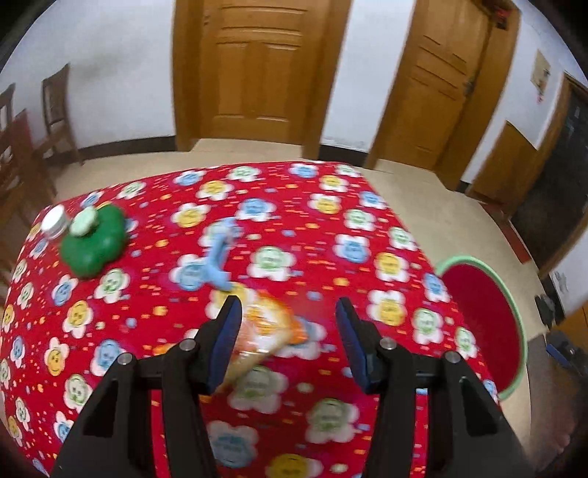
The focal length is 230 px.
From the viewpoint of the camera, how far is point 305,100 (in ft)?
4.32

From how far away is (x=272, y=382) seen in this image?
5.39 inches

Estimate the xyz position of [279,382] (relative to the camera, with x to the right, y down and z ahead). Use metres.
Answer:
(-0.008, 0.098, 0.137)

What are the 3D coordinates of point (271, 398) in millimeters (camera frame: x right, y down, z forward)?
(-14, 107, 129)

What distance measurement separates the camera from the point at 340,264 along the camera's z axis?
0.21 metres

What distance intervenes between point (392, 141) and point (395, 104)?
45.7cm

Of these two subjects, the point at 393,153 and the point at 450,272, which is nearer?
the point at 450,272

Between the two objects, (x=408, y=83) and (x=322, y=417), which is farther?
(x=408, y=83)

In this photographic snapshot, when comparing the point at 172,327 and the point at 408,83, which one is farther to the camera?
the point at 408,83

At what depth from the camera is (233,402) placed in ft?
0.40

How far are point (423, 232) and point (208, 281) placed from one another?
4.292 feet

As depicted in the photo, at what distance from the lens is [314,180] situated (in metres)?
0.31

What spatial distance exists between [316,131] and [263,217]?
1290mm

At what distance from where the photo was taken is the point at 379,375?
6.5cm

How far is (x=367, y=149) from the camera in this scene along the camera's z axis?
142.1 cm

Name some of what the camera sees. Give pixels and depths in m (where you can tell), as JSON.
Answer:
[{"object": "white-capped jar", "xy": [54, 222]}, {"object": "blue wrapper", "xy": [220, 253], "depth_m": 0.191}, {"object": "orange snack wrapper", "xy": [263, 329], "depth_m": 0.145}, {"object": "red flowered tablecloth", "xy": [330, 228], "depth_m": 0.248}]

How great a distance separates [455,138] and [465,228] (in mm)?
852

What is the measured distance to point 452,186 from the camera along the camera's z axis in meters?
1.61
